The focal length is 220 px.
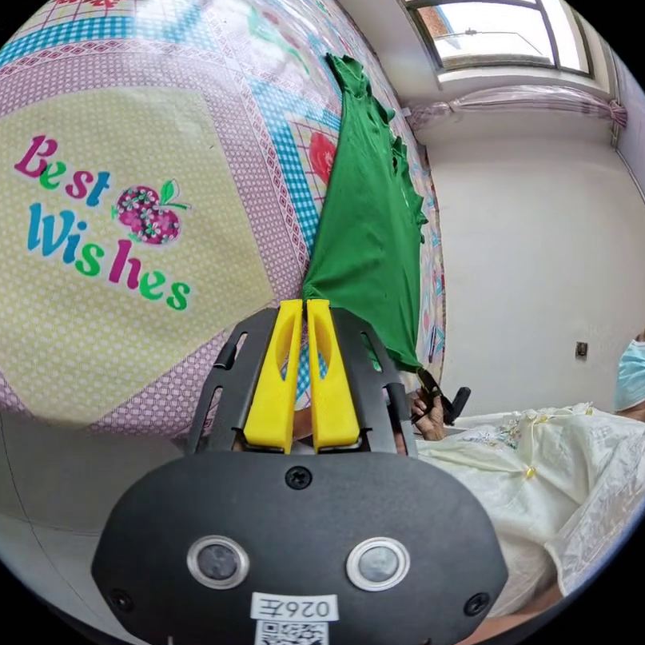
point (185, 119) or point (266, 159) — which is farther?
point (266, 159)

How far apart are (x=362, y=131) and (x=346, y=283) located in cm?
33.7

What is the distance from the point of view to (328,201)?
223 millimetres

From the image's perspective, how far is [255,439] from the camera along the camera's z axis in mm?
63

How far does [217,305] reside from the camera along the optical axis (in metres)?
0.131

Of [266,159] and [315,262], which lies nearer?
[266,159]

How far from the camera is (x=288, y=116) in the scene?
6.56 inches

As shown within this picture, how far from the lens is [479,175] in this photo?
1.353m

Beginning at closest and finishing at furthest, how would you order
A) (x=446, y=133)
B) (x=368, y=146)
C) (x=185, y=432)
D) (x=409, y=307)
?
1. (x=185, y=432)
2. (x=368, y=146)
3. (x=409, y=307)
4. (x=446, y=133)

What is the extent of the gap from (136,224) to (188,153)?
0.057m

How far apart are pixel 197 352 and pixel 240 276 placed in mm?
58

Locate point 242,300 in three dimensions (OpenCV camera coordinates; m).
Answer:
(-0.055, -0.015, 0.147)

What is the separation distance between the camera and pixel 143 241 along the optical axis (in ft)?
0.286

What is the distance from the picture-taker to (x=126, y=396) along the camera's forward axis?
0.273ft

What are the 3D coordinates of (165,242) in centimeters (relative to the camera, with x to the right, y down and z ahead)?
(-8.4, -4.2, 9.8)

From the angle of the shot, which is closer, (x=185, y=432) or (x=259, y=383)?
(x=259, y=383)

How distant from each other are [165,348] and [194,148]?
4.87 inches

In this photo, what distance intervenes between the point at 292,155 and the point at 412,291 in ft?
1.701

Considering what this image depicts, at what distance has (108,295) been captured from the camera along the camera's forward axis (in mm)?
76

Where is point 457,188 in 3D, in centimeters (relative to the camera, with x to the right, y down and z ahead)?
(114.8, -108.3, 147.0)

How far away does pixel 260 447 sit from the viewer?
0.210 feet

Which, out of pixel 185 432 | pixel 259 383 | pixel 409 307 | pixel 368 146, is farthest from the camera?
pixel 409 307

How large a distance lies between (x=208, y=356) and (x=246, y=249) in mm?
76
